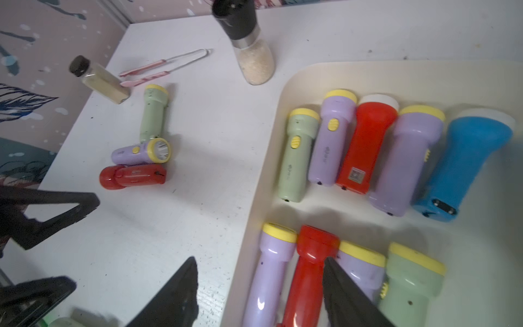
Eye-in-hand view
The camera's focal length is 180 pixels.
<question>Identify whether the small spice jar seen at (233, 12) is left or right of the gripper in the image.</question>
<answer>From the hand's current position, the small spice jar seen at (233, 12) is to the left.</answer>
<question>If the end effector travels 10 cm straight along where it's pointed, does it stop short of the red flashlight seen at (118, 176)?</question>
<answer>Yes</answer>
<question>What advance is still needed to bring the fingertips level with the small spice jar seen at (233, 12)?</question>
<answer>Ignoring sideways offset, the small spice jar seen at (233, 12) is ahead of the fingertips along the gripper's axis by 23.1 cm.</answer>
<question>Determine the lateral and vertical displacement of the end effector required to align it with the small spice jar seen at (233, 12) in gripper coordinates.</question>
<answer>To center the small spice jar seen at (233, 12) on the tool axis, the gripper moves 3.8 cm to the left and 14.3 cm up.</answer>
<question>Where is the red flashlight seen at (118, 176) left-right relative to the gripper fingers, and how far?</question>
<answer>The side offset from the fingertips to the red flashlight seen at (118, 176) works out to 26.4 cm to the left.</answer>
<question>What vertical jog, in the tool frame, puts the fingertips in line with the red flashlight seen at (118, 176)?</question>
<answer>The TCP, moving up or down in gripper coordinates to center on the red flashlight seen at (118, 176), needs to go 8.7 cm down.</answer>
